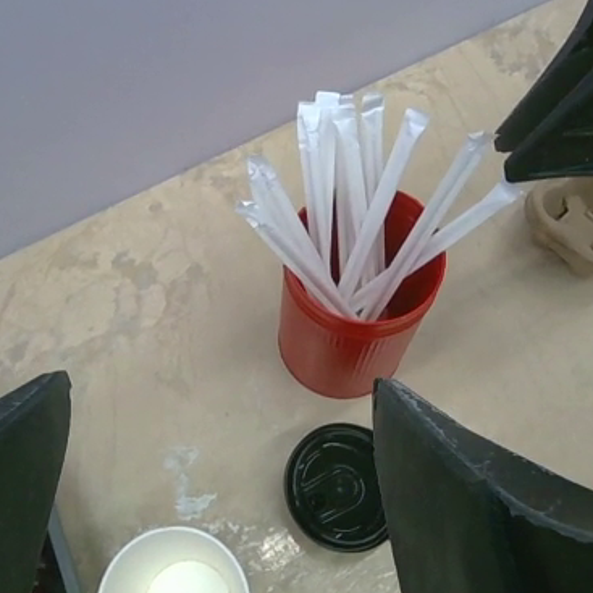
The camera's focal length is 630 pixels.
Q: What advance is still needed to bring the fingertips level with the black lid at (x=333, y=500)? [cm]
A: Roughly 10.6 cm
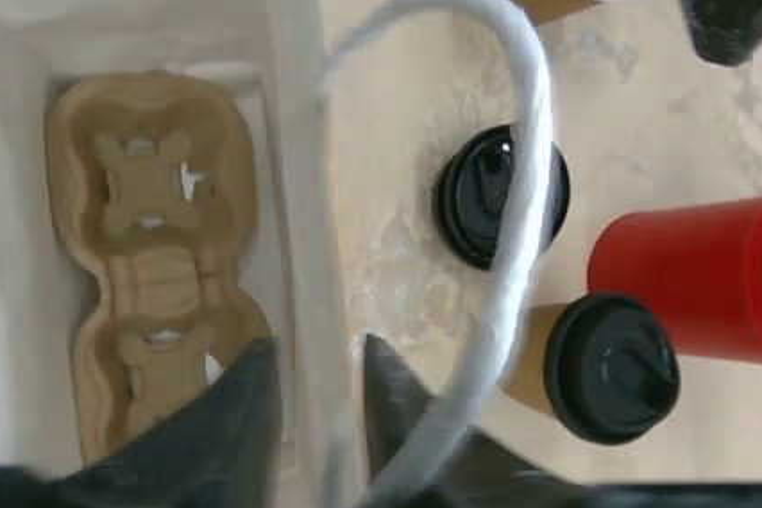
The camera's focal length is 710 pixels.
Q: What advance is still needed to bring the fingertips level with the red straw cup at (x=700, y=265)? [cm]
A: Roughly 18.9 cm
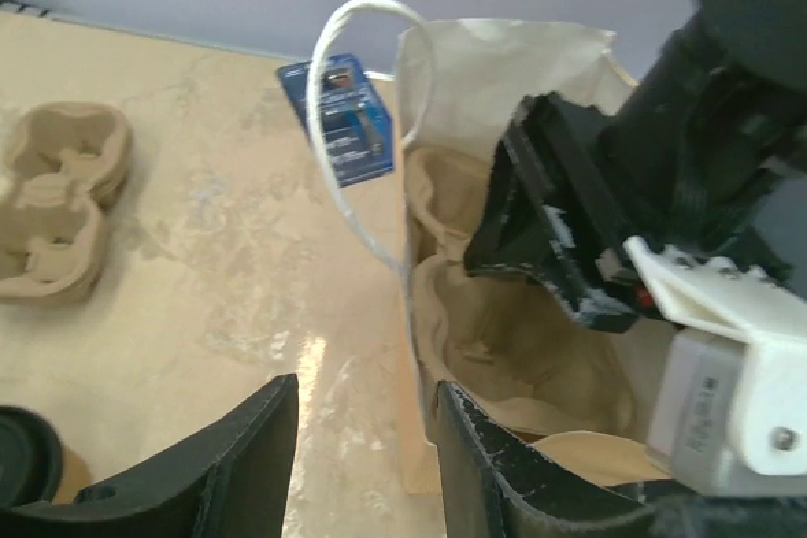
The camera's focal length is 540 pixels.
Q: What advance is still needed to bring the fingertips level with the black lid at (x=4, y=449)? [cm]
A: Roughly 7.0 cm
